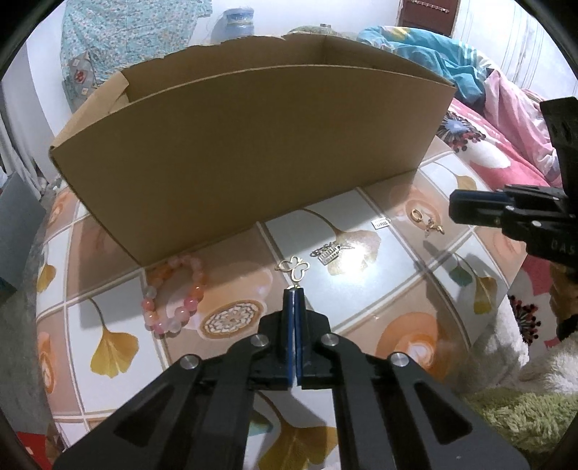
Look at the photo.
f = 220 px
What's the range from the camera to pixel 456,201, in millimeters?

About 124 mm

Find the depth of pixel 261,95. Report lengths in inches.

About 3.3 in

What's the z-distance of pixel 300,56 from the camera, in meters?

About 0.237 m

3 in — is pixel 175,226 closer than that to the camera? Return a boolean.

False

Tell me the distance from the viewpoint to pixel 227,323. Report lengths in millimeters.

About 129 mm

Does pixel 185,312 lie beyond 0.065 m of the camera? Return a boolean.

True

